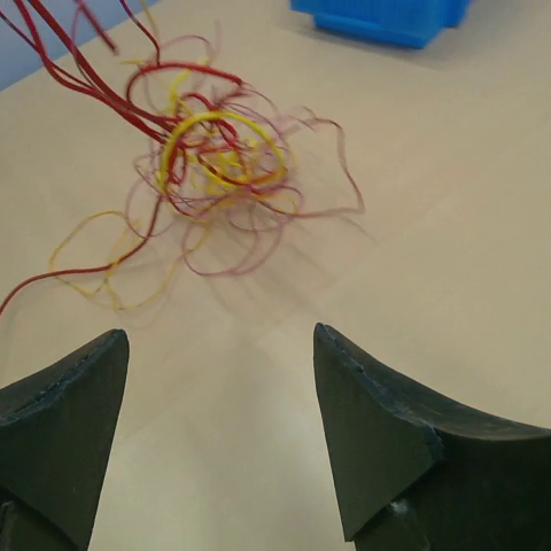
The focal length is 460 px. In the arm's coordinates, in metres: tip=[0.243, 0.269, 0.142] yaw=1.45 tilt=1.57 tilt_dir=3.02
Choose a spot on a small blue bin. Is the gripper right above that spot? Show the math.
Small blue bin: at (408, 23)
Going straight down, the gripper lands at: (275, 455)
Gap right in the picture ≈ 0.145 m
Gap up in the picture ≈ 0.328 m
Picture right, in the arm's axes = (cos(yaw), sin(yaw)) = (cos(1.45), sin(1.45)) = (0.121, 0.993)
Picture up, in the arm's axes = (-sin(yaw), cos(yaw)) = (-0.993, 0.121)
Move = gap right × picture right + gap up × picture up = 0.145 × (0.121, 0.993) + 0.328 × (-0.993, 0.121) = (-0.308, 0.184) m
New position = tip + move = (0.243, 0.269) + (-0.308, 0.184) = (-0.065, 0.453) m
Length of the move = √((-0.308)² + 0.184²) = 0.359 m
Lined up (within 0.02 m)? 0.359 ≥ 0.02, so no
